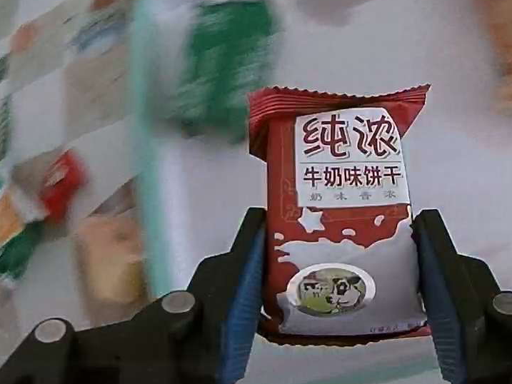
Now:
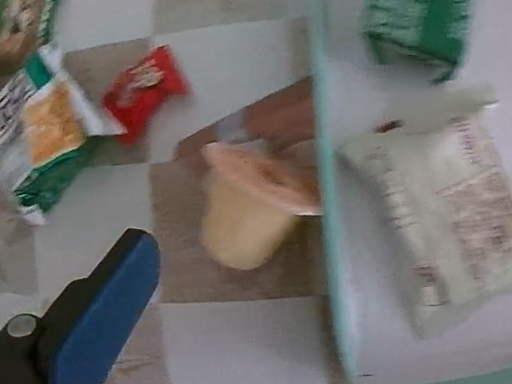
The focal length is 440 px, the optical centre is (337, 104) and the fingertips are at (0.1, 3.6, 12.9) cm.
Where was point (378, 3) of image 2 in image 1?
[180, 90]
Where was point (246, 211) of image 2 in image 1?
[101, 265]
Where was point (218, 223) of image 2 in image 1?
[94, 272]
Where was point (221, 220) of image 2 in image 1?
[92, 272]
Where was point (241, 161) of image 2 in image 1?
[104, 229]
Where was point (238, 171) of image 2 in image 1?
[96, 238]
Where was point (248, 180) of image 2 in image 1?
[99, 244]
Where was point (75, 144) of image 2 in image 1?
[18, 230]
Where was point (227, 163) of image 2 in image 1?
[90, 233]
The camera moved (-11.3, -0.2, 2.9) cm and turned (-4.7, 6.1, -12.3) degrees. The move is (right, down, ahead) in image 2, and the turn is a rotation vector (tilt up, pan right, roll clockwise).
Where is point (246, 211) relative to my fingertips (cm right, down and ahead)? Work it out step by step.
Same point in image 1: (101, 265)
Lens distortion: too large to triangulate
Depth ≈ 14.2 cm
Right of the camera ≈ -3.0 cm
Down from the camera ≈ 3.6 cm
From the fingertips = (right, down, depth) − fingertips = (-3.0, 3.6, 14.2) − (0.1, 3.6, 12.9) = (-3.1, 0.0, 1.3) cm
Between the fingers? maybe
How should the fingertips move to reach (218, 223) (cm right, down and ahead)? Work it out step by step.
Same point in image 1: (94, 272)
Lens distortion: too large to triangulate
Depth ≈ 14.6 cm
Right of the camera ≈ -4.2 cm
Down from the camera ≈ 4.2 cm
From the fingertips = (right, down, depth) − fingertips = (-4.2, 4.2, 14.6) − (0.1, 3.6, 12.9) = (-4.3, 0.6, 1.7) cm
Between the fingers? maybe
